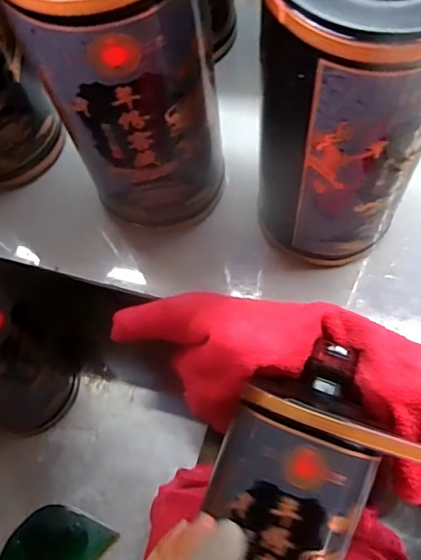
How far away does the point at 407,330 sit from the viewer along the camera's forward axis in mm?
301

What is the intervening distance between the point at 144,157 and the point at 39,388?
18.1 cm

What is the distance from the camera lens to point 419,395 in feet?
0.85

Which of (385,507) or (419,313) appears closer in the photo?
(419,313)

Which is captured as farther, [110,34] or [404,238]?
[404,238]

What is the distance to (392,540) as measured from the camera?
1.086 feet

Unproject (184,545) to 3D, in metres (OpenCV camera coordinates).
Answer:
(-0.012, 0.125, 0.241)

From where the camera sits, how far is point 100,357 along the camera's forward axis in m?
0.42

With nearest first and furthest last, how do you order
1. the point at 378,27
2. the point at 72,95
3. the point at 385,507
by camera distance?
the point at 378,27, the point at 72,95, the point at 385,507

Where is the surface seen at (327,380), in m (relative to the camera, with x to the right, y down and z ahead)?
(0.062, 0.053, 0.272)

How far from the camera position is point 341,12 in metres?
0.17

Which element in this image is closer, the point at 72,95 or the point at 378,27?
the point at 378,27

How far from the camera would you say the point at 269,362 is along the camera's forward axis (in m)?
0.27

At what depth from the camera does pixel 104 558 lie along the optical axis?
1.185 feet

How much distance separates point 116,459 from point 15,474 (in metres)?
0.07

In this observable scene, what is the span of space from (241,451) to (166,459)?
14.5 centimetres

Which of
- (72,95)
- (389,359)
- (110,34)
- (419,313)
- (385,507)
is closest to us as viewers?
(110,34)

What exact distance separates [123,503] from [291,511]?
0.607 ft

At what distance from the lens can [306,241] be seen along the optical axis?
0.947 feet

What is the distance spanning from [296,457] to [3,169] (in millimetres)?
243

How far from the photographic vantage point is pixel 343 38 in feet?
0.56

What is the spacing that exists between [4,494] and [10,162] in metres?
0.24

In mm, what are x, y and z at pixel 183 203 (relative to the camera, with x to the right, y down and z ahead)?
(-15, -42, 305)
